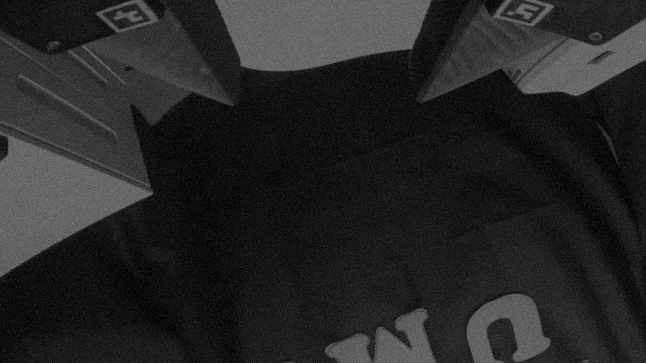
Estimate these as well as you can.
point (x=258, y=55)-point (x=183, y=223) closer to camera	point (x=258, y=55)
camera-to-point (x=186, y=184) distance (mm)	1240
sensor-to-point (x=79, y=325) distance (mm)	748
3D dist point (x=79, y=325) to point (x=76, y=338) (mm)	46
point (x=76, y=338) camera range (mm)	714
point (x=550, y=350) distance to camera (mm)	917
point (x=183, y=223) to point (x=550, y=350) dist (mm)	1405
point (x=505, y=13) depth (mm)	79
